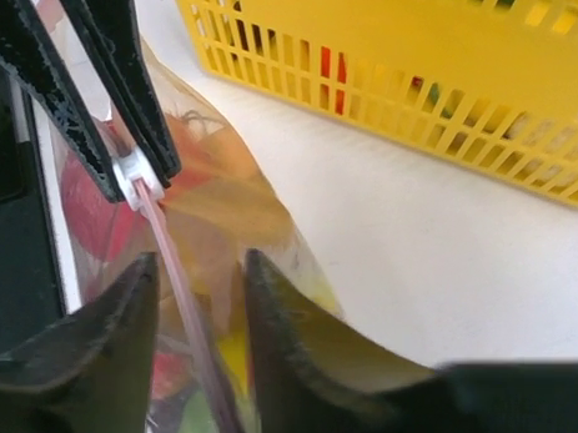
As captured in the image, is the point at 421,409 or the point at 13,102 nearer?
the point at 421,409

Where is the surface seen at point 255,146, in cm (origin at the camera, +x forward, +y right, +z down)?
(51.4, -3.5, -6.8)

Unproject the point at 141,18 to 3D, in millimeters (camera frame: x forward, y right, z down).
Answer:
(584, -170, -227)

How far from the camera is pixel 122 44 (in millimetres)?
112

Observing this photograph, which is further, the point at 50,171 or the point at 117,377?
the point at 50,171

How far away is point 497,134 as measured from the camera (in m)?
0.437

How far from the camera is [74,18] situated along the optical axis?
104 mm

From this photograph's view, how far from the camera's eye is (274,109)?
533 millimetres

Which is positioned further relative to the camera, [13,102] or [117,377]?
[13,102]

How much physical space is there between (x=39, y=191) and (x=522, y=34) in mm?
418

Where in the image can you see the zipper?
(190, 313)

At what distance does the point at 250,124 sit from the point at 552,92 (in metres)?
0.258

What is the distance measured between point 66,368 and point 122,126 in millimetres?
73

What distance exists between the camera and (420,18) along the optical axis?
1.183 feet

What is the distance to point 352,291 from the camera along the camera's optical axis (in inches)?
17.97

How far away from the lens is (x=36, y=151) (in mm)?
513

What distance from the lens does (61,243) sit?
469 mm

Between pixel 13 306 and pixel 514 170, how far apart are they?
0.440 meters

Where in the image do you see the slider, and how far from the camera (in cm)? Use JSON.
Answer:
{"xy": [134, 171], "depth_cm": 13.1}
